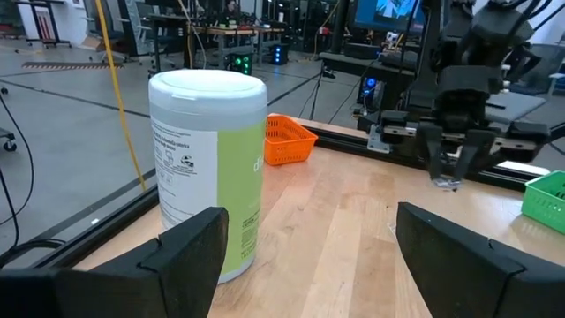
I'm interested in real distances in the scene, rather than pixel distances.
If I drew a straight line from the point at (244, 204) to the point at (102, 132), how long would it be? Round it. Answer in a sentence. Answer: The 3D distance between the point at (244, 204) and the point at (102, 132) comes to 2.86 metres.
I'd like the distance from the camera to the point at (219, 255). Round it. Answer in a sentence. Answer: Along the camera's viewing axis, the point at (219, 255) is 0.09 metres out.
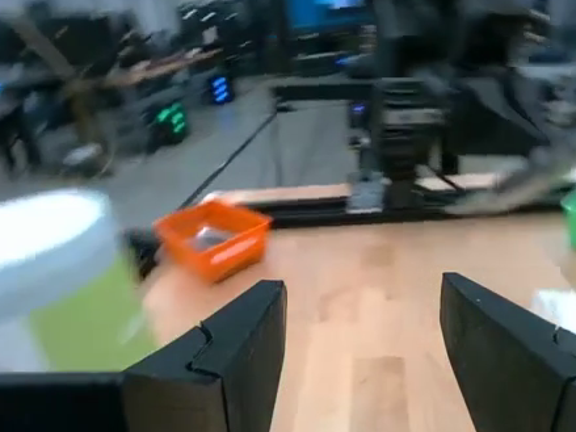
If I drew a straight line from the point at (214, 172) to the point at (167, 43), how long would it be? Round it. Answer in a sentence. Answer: The 3D distance between the point at (214, 172) and the point at (167, 43) comes to 2.52 metres.
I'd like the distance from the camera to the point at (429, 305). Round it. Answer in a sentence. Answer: Along the camera's viewing axis, the point at (429, 305) is 0.45 metres out.
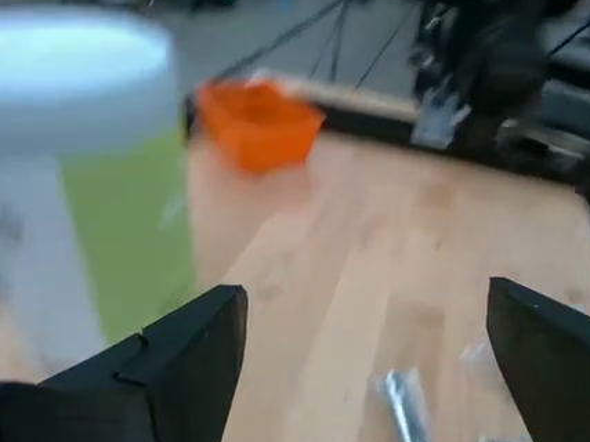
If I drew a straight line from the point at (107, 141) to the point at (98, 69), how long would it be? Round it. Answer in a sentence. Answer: The 3D distance between the point at (107, 141) and the point at (98, 69) comes to 0.03 metres.
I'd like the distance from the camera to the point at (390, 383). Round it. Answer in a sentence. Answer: Along the camera's viewing axis, the point at (390, 383) is 0.31 metres out.
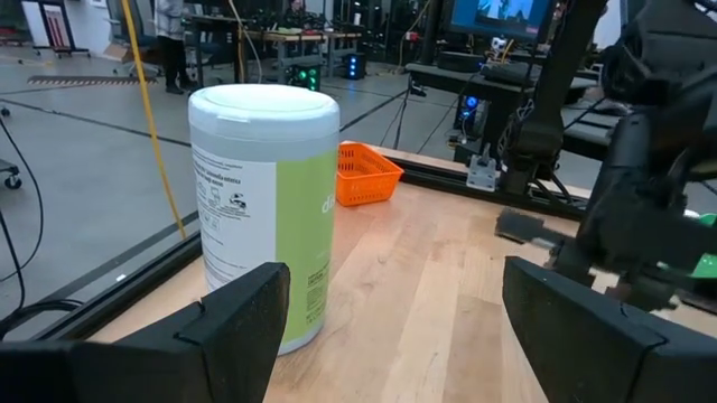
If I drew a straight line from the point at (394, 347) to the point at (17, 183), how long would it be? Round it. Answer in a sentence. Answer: The 3D distance between the point at (394, 347) and the point at (17, 183) comes to 2.81 metres.
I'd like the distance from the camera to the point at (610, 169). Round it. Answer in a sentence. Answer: Along the camera's viewing axis, the point at (610, 169) is 0.29 metres out.
